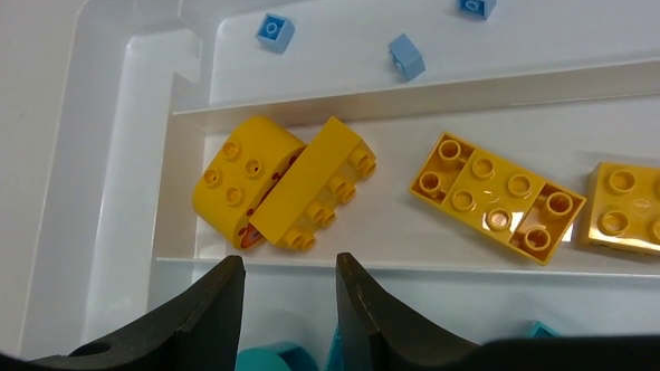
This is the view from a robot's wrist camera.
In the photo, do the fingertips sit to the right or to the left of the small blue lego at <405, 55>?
Left.

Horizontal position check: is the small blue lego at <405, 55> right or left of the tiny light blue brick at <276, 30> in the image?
Right.

